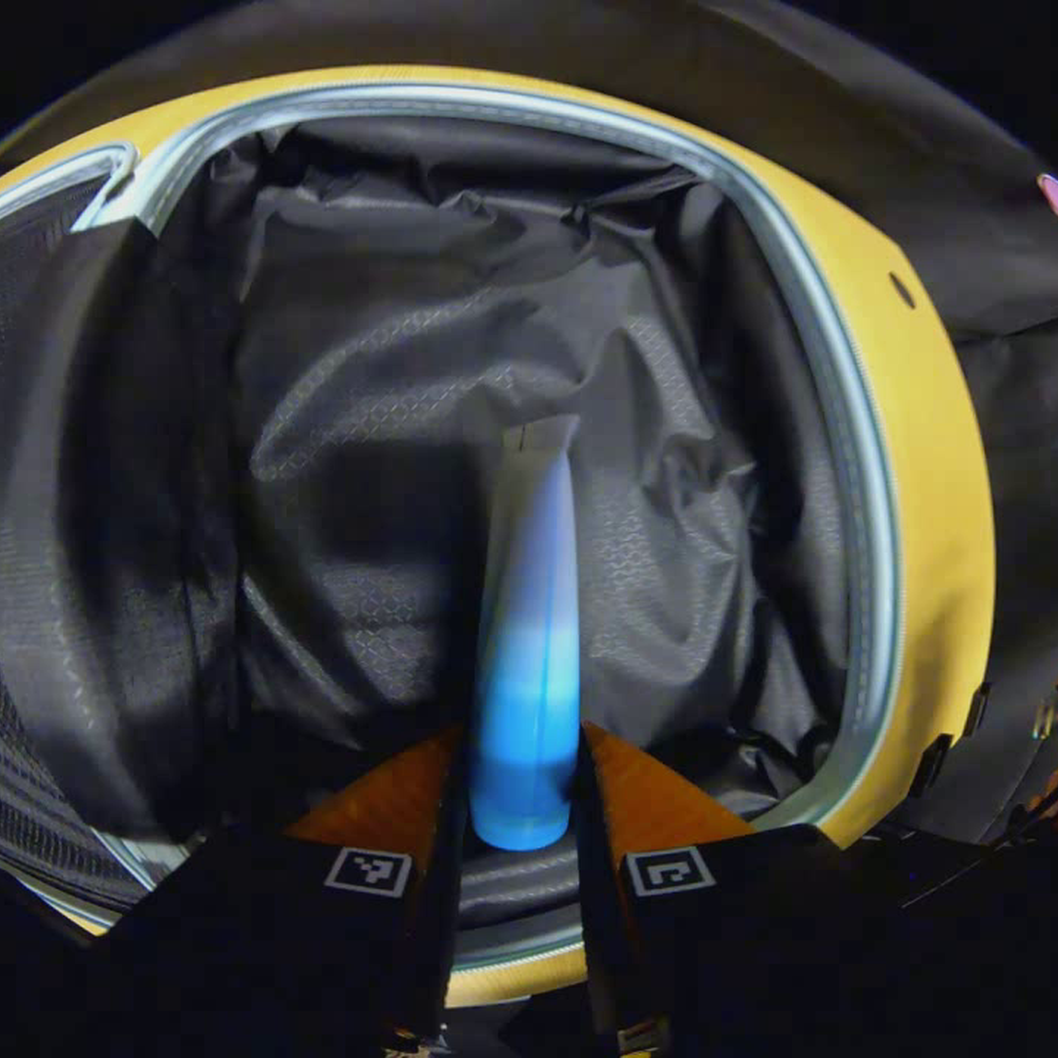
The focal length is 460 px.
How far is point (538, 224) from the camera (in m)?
0.165
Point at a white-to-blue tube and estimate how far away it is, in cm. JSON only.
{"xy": [516, 781], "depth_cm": 10.1}
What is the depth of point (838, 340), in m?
0.134
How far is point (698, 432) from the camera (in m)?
0.183
